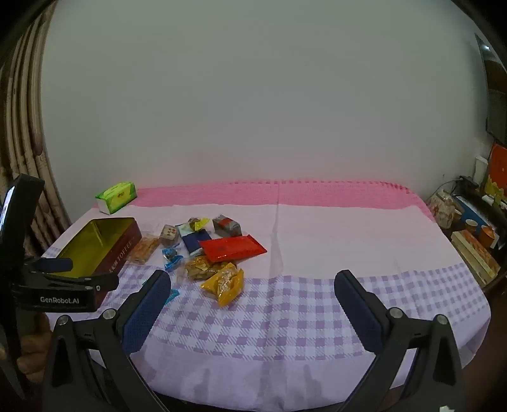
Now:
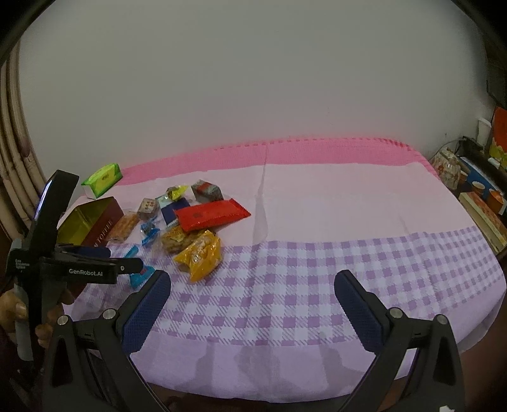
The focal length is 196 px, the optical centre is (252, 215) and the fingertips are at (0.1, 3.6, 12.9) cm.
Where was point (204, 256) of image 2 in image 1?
[231, 286]
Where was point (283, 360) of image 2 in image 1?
[297, 372]
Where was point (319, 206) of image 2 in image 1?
[326, 247]
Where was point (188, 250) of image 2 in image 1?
[214, 279]
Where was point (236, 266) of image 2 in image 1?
[256, 295]
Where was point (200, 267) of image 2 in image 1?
[228, 295]
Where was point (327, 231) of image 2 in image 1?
[332, 268]
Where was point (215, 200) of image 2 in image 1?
[235, 235]
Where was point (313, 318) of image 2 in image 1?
[320, 339]
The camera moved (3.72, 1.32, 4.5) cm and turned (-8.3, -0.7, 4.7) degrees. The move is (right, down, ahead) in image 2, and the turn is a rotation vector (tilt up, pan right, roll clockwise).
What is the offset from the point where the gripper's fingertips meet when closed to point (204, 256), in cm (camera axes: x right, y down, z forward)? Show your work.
In image 1: (231, 286)
Lens distortion: small
With the camera's turn undone = (231, 286) rotated by (8.3, 0.7, -4.7) degrees = (239, 257)
Disparity in x = 239 - 204 = 35 px
Pixels from centre = 239 - 252 = -13 px
Depth = (focal length * move right - pixels from centre * move ahead) / disparity = (196 * 3.72 - (-13) * 4.5) / 35 = (729.12 - (-58.5)) / 35 = 787.62 / 35 = 22.5 cm
Right of the camera ~ -5.8 cm
Down from the camera ~ 4.9 cm
From the fingertips = (right, down, depth) - fingertips = (-5.8, 4.9, 22.5) - (0.1, 3.6, 12.9) = (-5.9, 1.3, 9.6) cm
Between the fingers? no
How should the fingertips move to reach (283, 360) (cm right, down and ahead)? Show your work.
In image 1: (297, 372)
Lens distortion: too large to triangulate
Estimated depth ~ 14.3 cm
Right of the camera ~ 2.9 cm
Down from the camera ~ 13.5 cm
From the fingertips = (right, down, depth) - fingertips = (2.9, 13.5, 14.3) - (0.1, 3.6, 12.9) = (2.8, 9.9, 1.4) cm
Between the fingers? no
